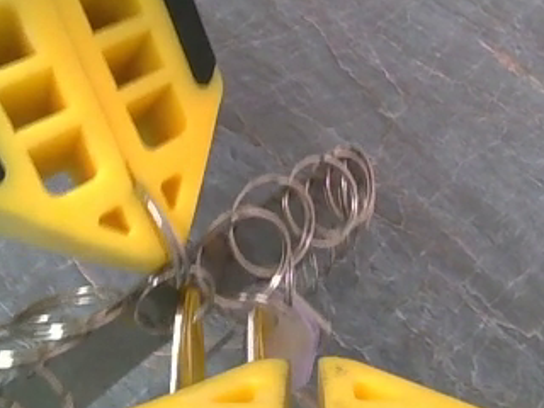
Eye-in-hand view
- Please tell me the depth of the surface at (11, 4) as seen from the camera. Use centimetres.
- Around 11 cm.
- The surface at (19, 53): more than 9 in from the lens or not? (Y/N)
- N
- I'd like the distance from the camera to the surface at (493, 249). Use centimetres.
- Maybe 32 cm.
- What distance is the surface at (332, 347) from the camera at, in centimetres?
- I'd estimate 28 cm.
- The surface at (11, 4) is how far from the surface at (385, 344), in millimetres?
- Estimated: 219 mm.
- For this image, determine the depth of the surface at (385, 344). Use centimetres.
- Depth: 29 cm.
